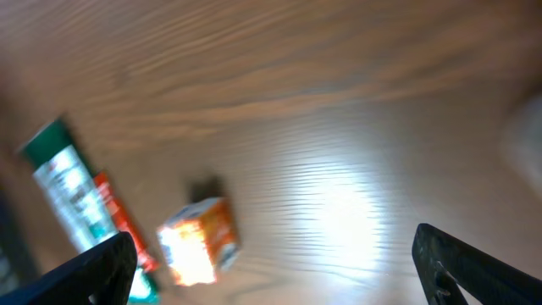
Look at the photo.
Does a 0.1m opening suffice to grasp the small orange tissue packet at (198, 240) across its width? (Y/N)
Y
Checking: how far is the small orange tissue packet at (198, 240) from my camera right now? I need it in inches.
approx. 10.5in
